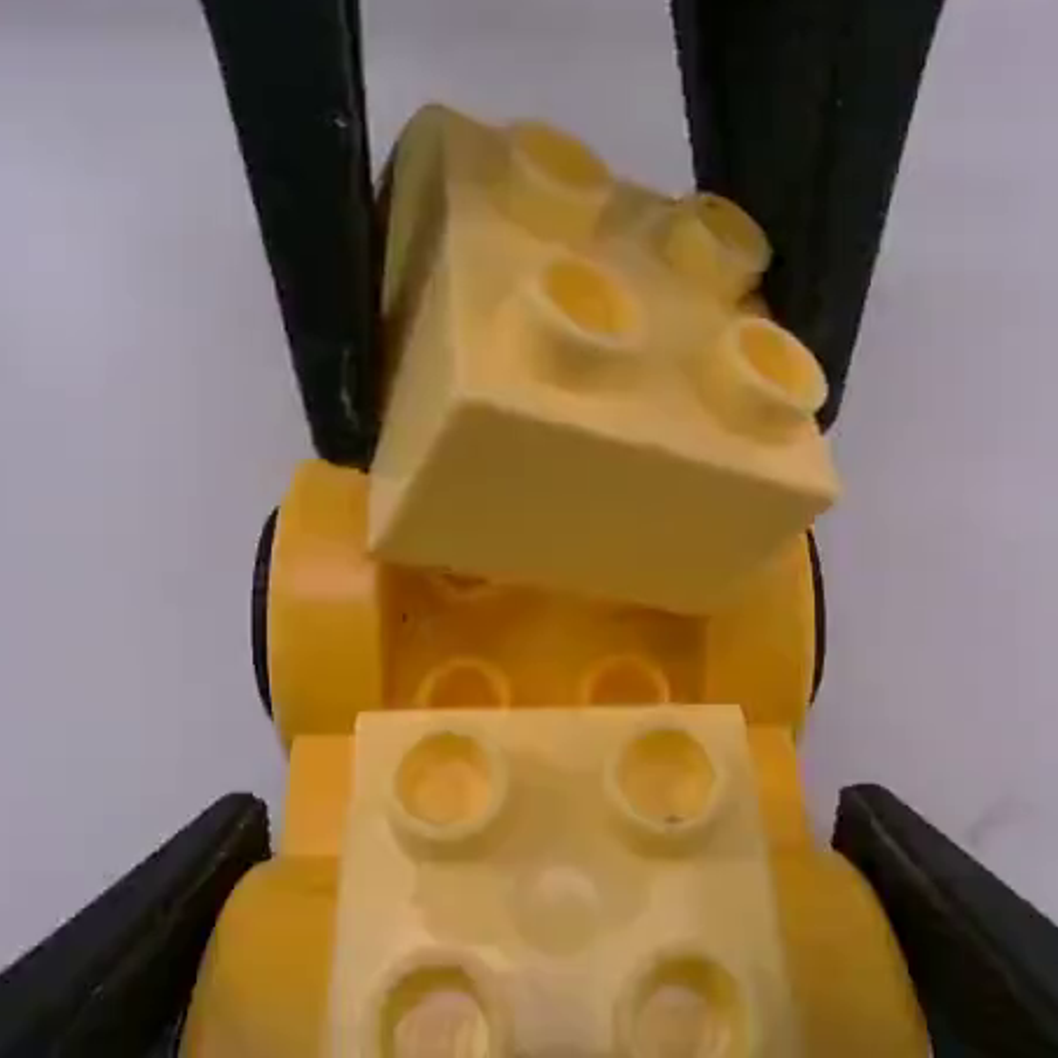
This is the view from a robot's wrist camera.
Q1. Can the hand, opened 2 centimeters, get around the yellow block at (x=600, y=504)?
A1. No

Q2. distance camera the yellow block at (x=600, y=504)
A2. About 0.071 meters

